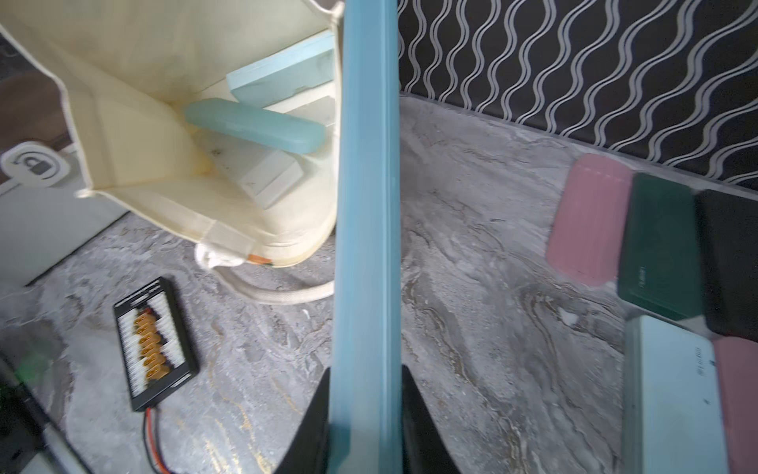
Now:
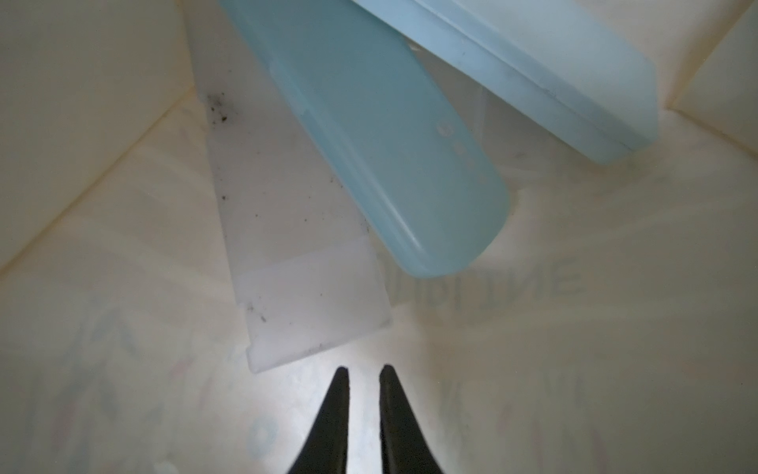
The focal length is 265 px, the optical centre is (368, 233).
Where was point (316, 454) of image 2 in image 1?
on the gripper
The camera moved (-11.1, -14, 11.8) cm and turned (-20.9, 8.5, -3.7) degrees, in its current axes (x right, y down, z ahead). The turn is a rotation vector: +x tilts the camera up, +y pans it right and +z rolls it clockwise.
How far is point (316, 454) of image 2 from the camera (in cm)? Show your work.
Match in image 1: it moves with the camera, so can't triangulate
Depth by eye ~ 6.2 cm
